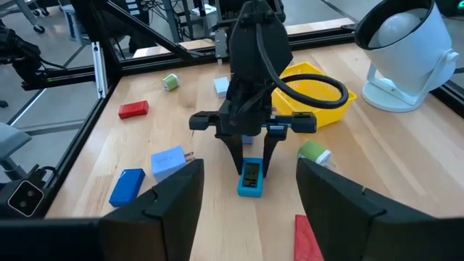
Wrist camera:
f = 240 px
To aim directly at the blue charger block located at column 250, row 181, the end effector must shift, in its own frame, down.
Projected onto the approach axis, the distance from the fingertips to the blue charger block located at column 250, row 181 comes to 0.202 m.
